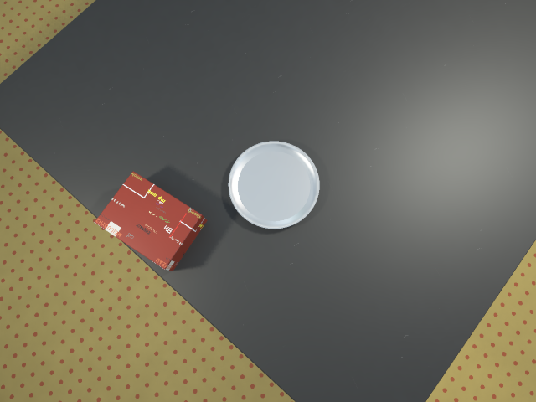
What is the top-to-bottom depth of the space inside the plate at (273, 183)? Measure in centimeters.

1

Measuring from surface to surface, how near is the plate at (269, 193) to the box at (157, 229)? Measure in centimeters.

5

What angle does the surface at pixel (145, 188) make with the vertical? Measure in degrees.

90

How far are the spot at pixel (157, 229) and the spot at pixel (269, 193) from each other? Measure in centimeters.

20

